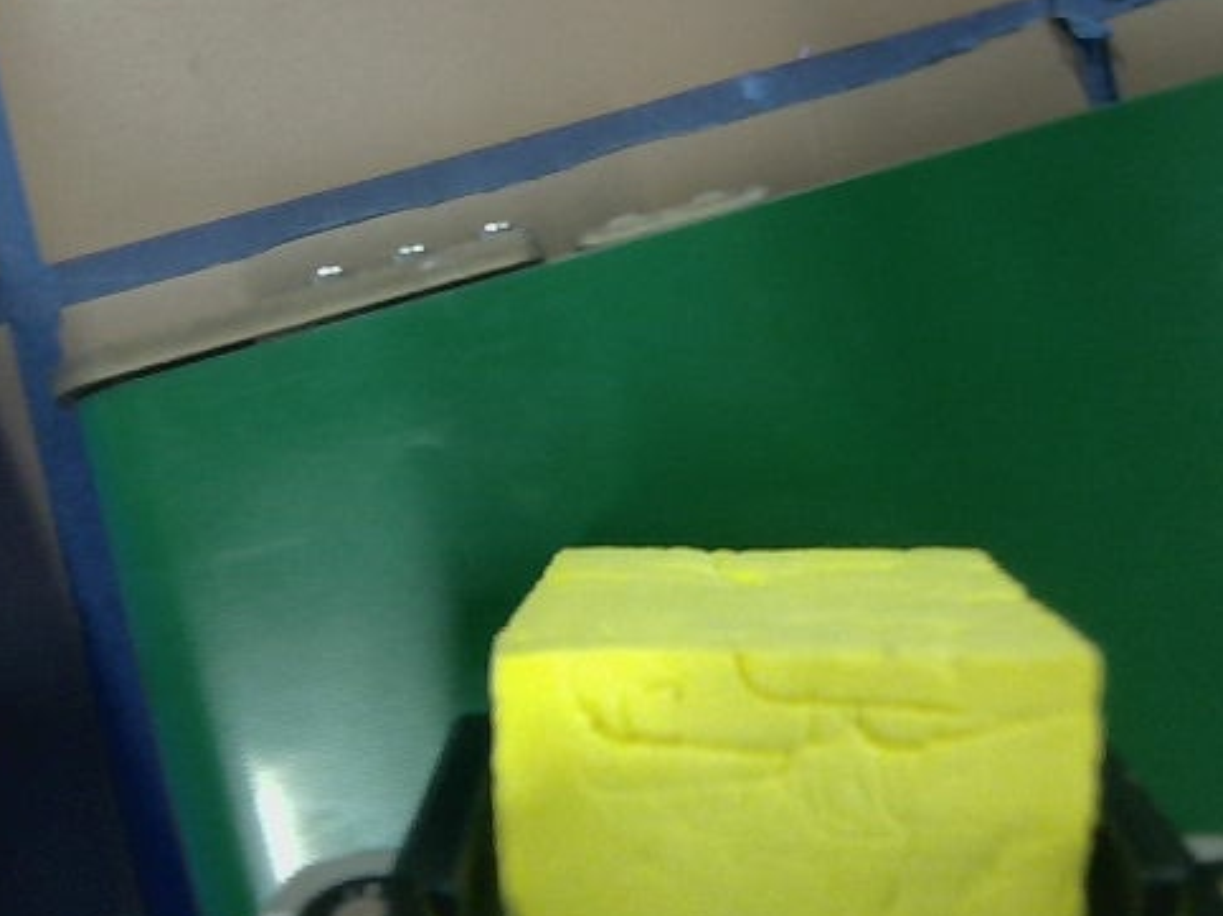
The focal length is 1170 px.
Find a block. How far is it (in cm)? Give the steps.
Pixel: (797, 752)
Endpoints: (493, 749), (1102, 749)
Size in pixels = 1102 - 493 = 609 px
Physical size ≈ 6.6 cm
Depth = focal length * physical size / size in pixels = 1170 * 6.6 / 609 = 12.7 cm
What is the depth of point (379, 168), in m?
0.257
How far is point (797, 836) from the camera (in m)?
0.126
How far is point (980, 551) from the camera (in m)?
0.186
